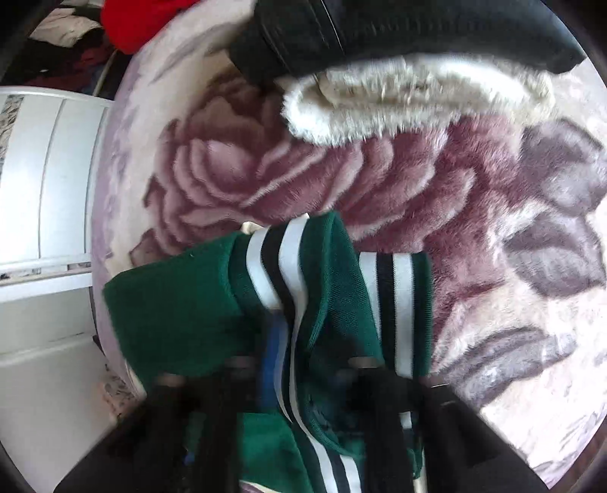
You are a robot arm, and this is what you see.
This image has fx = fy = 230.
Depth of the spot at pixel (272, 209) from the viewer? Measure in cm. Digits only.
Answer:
24.8
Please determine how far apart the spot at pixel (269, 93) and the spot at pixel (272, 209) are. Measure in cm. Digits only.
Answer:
16.0
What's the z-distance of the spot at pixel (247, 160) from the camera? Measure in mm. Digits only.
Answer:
259
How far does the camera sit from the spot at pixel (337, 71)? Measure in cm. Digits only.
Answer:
14.6
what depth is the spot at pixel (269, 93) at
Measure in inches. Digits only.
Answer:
9.6
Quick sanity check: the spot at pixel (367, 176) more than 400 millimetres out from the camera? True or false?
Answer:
false
